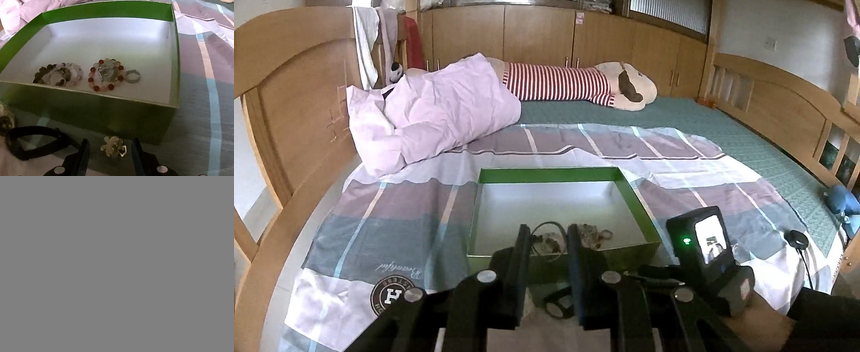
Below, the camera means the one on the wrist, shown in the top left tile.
I'd like to know which is nearer the camera: the green box @ (90, 115) or the black watch @ (32, 143). the green box
Checking: how far is the pale flower-shaped brooch @ (114, 147) from my camera right now? [mm] Roughly is fine. about 131 millimeters
Give me the width of the pale flower-shaped brooch @ (114, 147), please. [mm] Roughly is fine. about 25 millimeters
